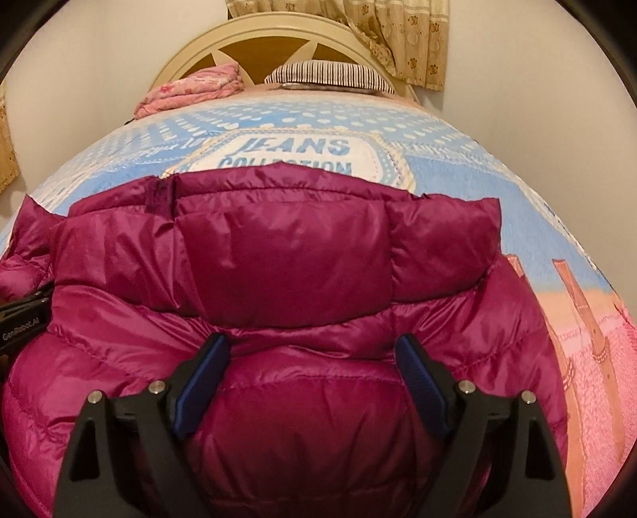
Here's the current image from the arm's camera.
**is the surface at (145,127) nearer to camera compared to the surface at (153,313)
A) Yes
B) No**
B) No

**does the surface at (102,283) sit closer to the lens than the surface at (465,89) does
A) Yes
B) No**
A) Yes

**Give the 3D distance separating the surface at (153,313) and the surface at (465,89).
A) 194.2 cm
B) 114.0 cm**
A) 194.2 cm

